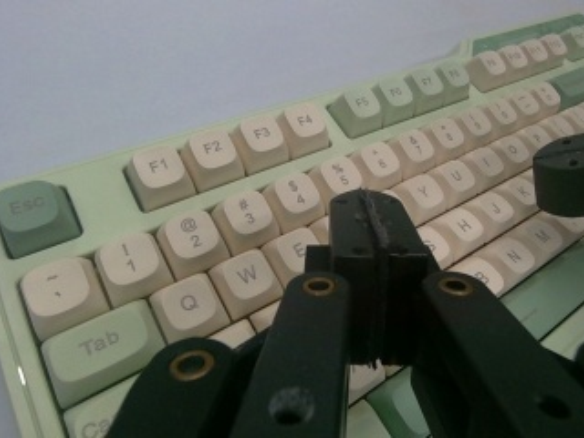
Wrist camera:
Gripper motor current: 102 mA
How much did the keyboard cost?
The photo doesn't show the price, so I can't tell.
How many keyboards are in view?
There is one keyboard.
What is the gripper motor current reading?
102 mA
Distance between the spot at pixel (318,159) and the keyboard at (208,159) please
0.042m
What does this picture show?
A black robotic gripper is held over a keyboard with cream and green keys, which rests on a pale surface.
